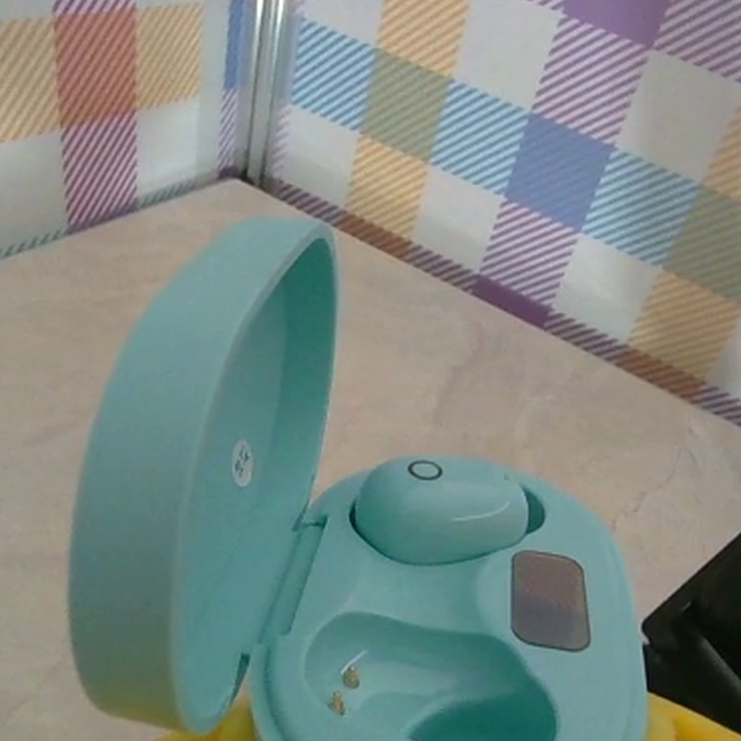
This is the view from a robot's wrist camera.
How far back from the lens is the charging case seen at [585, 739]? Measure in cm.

6.9 cm

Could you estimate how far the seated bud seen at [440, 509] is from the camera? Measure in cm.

9.0 cm

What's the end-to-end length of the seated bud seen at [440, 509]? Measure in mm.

21 mm

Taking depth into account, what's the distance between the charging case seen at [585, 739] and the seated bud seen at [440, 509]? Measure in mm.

31 mm

